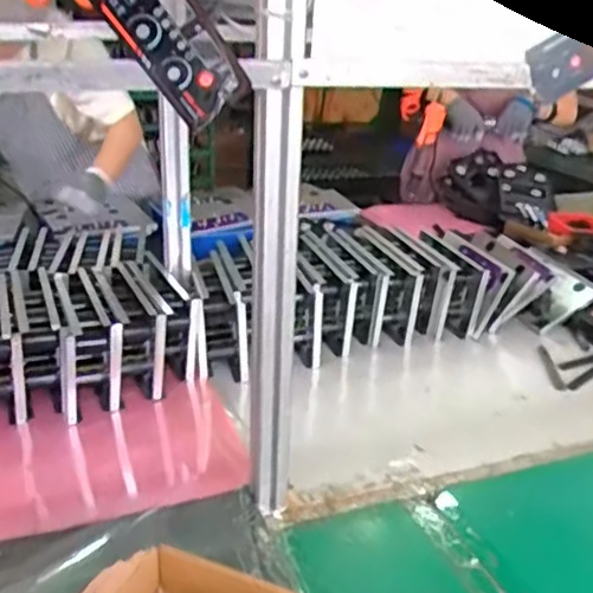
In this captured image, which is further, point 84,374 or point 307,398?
point 307,398

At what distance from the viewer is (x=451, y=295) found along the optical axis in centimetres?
134.2

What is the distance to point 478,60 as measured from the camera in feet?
2.479

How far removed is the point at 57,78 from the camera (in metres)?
0.624

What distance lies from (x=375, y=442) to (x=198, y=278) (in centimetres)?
44.7

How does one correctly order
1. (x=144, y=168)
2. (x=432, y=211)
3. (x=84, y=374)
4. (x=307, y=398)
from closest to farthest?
1. (x=84, y=374)
2. (x=307, y=398)
3. (x=144, y=168)
4. (x=432, y=211)

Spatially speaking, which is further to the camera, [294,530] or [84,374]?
[84,374]

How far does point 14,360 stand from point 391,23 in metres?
0.700

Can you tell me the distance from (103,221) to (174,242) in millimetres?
482

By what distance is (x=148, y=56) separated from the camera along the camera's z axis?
62.6 cm

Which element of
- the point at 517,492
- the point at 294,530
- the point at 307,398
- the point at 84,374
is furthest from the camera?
the point at 307,398

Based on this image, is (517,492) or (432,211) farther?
(432,211)

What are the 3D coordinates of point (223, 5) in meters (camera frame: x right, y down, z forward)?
(-0.118, -0.467, 1.124)

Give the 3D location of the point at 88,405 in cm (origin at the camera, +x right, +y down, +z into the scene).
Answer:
(-31.6, 16.5, 107.4)

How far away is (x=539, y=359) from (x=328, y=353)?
38.7 cm

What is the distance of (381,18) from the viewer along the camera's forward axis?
69.6 cm

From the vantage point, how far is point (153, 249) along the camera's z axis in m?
1.318

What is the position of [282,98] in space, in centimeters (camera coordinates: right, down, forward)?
(-1.4, -19.5, 69.5)

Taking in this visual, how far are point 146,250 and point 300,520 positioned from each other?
0.626m

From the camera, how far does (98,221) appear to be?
5.276 feet

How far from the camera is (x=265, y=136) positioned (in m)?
0.716

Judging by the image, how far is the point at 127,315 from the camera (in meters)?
1.071

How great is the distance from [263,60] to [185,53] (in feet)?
0.252
